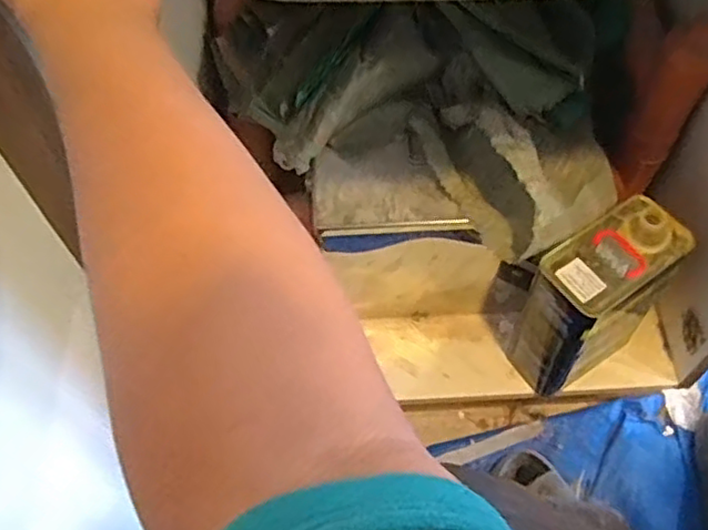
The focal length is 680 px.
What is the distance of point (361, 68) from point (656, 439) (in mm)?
675

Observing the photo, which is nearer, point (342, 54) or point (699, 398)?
point (342, 54)

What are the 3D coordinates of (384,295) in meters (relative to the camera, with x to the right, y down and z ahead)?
(0.045, 0.045, 1.012)

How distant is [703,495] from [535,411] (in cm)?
24.7

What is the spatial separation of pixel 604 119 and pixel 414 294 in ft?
1.231

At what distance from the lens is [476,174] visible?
0.799 meters

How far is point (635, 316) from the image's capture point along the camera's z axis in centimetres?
99.5

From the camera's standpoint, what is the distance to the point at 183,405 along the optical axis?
0.684 ft

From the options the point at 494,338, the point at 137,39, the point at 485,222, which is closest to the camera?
the point at 137,39

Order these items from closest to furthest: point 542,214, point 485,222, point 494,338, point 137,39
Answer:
point 137,39
point 542,214
point 485,222
point 494,338

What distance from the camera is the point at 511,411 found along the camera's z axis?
101.7cm

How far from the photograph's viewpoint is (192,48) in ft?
2.928

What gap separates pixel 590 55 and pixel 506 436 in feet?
1.769

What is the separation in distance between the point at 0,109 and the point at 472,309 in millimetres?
706

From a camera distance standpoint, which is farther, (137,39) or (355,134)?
(355,134)

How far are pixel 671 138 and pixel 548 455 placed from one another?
0.469 metres

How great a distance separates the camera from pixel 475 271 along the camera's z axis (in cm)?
102.8

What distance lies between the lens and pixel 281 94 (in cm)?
82.1

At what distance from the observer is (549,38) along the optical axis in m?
0.803

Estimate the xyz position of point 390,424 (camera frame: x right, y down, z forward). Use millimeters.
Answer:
(12, 52, 224)

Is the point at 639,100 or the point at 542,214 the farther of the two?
the point at 639,100

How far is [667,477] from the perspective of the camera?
3.137 feet

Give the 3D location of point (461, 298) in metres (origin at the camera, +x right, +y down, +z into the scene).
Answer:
(0.160, 0.050, 1.015)
